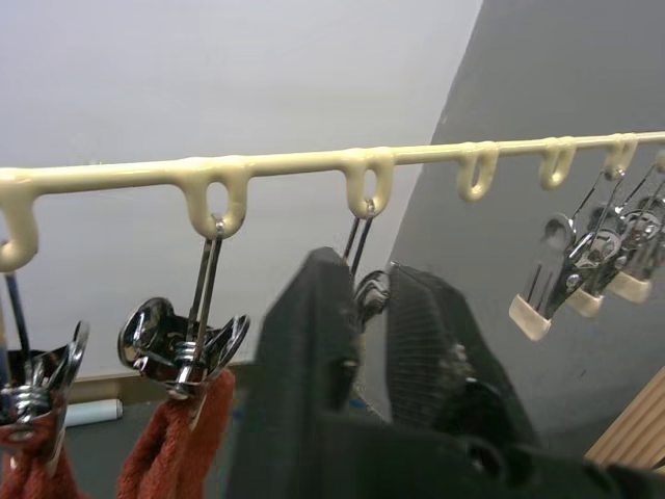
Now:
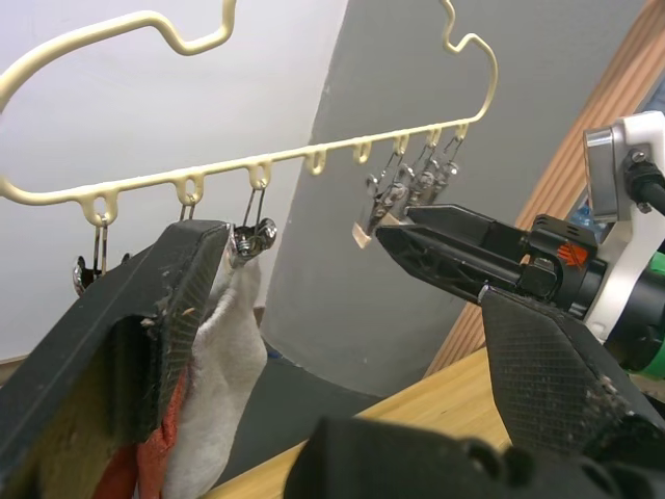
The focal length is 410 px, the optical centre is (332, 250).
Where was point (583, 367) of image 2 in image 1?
on the gripper
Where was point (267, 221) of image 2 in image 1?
moved
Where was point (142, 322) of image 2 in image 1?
on the gripper
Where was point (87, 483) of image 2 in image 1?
on the gripper
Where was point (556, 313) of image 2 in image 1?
on the gripper
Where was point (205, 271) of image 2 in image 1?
on the gripper
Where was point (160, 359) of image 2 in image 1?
on the gripper
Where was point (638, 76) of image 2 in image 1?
out of view
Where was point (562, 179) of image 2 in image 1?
out of view
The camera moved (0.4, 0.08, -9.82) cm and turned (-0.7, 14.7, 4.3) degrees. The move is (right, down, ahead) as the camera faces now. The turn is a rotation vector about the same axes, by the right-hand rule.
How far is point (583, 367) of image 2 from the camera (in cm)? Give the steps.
In image 1: it moves with the camera, so can't triangulate
Depth by eye ≈ 6.9 cm
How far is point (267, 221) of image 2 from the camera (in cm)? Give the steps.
In image 1: it moved, so can't triangulate
Depth by eye ≈ 16.3 cm
